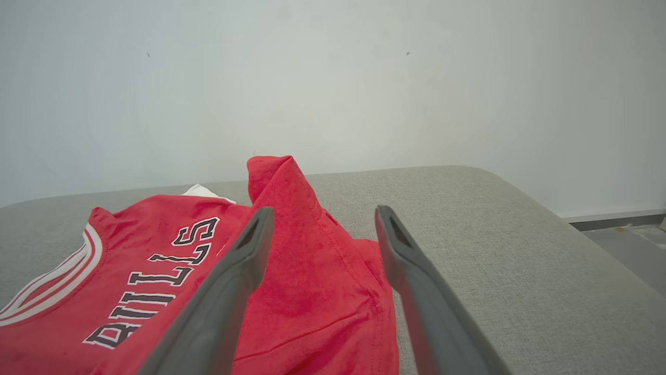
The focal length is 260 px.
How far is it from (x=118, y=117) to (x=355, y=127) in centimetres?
58.5

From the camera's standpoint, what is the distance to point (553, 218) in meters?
0.335

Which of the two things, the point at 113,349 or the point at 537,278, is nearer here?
the point at 113,349

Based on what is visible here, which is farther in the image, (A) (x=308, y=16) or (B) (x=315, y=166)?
(B) (x=315, y=166)

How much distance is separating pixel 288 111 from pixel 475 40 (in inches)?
17.48

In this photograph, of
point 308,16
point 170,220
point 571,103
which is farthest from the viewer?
point 571,103

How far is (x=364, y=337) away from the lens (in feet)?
0.617

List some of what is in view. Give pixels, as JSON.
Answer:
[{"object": "floor", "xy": [624, 234]}]

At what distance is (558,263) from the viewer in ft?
0.849

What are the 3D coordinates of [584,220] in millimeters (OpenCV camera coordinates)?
(765, 36, 750)

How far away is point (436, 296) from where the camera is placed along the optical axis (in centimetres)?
7.0

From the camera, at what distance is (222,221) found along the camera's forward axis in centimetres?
28.3

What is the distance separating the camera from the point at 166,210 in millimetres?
323

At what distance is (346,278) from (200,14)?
0.625m

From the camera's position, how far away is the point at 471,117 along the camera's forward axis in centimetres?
61.8

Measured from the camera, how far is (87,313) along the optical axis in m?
0.223

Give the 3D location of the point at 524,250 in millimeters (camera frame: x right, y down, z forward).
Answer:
(211, 47, 277)

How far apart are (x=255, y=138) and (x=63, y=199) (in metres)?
0.405
